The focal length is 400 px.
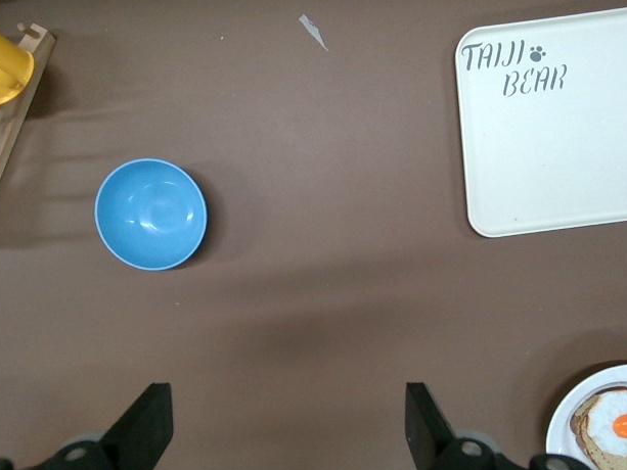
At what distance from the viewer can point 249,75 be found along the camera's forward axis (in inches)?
19.92

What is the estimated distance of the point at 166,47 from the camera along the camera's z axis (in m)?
0.503

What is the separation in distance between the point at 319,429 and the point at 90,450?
1.666 feet

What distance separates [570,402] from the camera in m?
0.531

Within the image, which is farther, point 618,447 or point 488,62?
point 618,447

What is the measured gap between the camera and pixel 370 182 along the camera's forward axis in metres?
0.520

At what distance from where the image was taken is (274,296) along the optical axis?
536 mm

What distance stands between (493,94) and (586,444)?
49.4 centimetres

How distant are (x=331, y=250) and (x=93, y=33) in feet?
1.347

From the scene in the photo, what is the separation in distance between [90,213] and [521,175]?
57.1cm

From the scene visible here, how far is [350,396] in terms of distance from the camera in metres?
0.551

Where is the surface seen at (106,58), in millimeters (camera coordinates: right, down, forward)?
(-263, -224, 504)

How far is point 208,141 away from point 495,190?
1.251 feet

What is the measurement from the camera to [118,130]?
0.514 m

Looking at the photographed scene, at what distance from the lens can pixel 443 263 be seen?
531mm

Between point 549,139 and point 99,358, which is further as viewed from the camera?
point 99,358

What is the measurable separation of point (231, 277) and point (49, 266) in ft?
0.813

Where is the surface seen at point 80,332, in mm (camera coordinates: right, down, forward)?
(-323, 135, 543)

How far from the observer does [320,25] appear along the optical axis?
499mm

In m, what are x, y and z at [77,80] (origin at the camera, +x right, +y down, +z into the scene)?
(-0.302, -0.198, 0.507)
